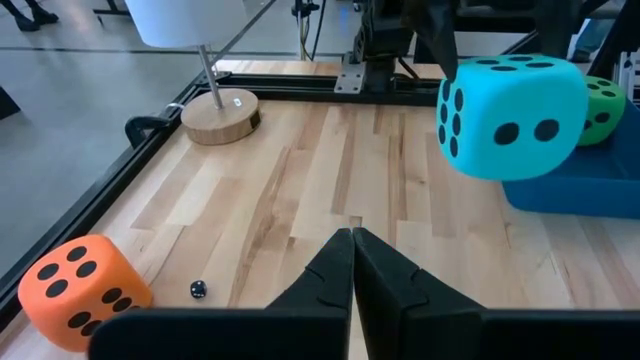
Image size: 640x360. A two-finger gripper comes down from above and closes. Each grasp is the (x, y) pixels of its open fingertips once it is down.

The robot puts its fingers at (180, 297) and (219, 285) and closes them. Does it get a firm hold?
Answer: Yes

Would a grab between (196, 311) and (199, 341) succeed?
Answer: No

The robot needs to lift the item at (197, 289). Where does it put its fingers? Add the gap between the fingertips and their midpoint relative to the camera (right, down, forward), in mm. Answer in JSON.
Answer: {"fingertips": [[197, 309], [201, 275]], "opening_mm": 40, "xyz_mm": [-137, 120, 357]}

